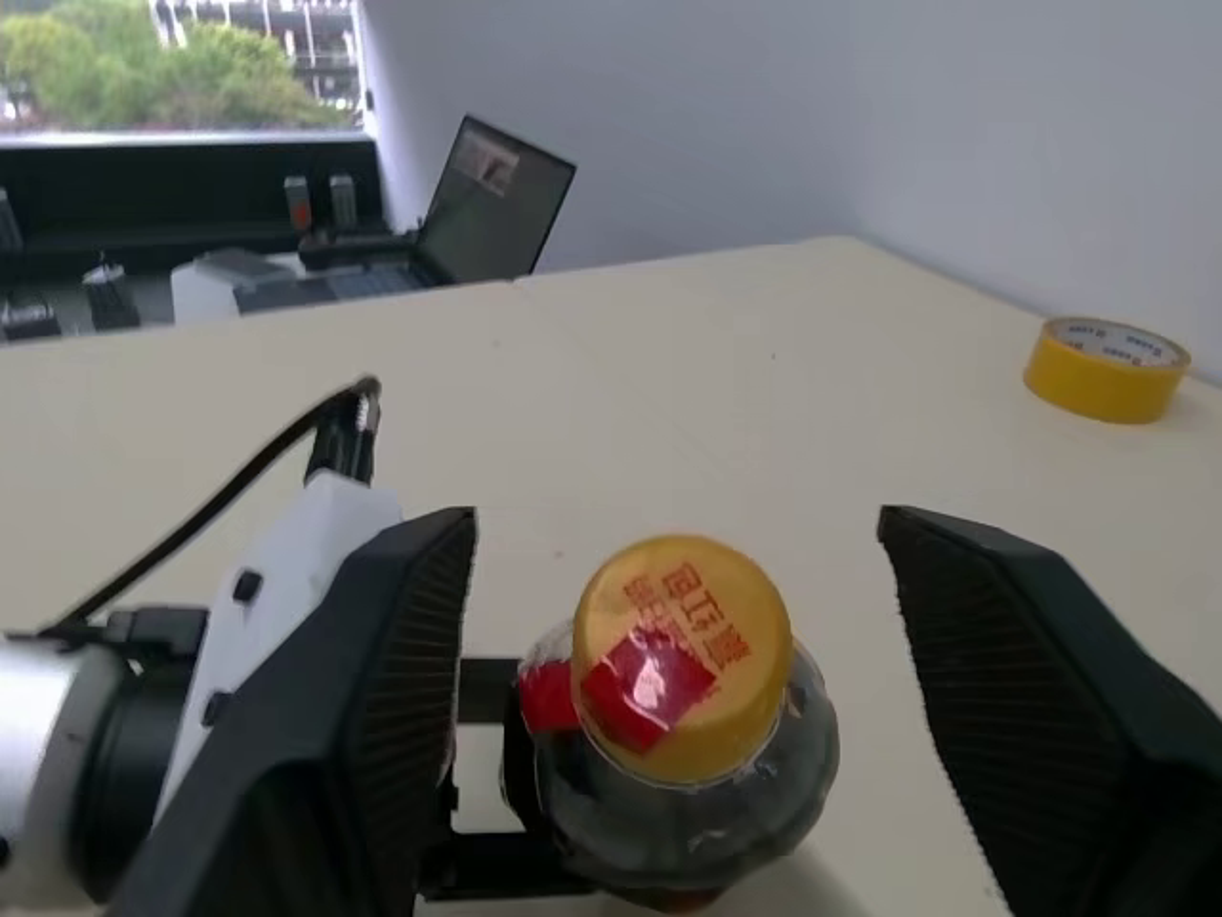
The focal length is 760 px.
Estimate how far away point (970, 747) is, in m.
0.080
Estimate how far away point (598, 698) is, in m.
0.104
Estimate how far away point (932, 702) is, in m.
0.089
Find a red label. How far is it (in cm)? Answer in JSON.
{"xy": [646, 682], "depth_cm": 10.2}
